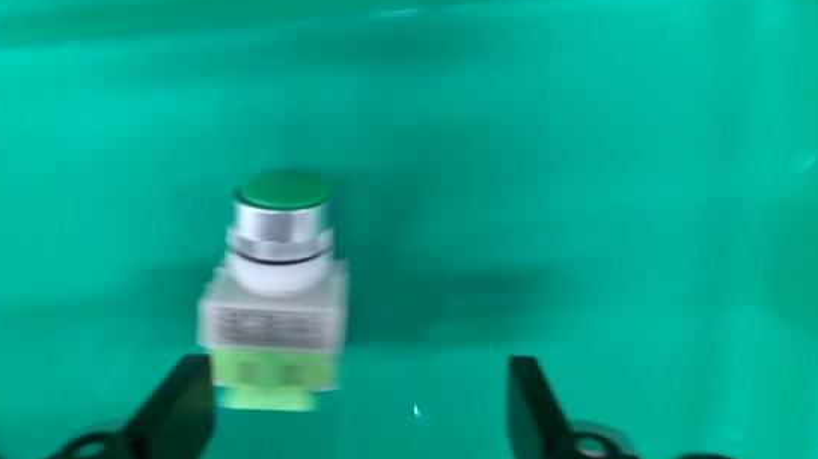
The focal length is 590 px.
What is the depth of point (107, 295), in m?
0.18
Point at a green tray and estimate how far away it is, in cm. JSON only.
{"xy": [582, 112], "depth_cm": 17.5}
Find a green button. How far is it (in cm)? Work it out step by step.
Position in the image: (277, 190)
Endpoints: (238, 191), (327, 191)
Apparent span = 327 − 238 = 89 px
Physical span ≈ 2.5 cm
Depth = focal length × physical span / apparent span = 590 × 2.5 / 89 = 16.6 cm
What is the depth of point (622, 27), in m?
0.17
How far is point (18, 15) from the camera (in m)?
0.14
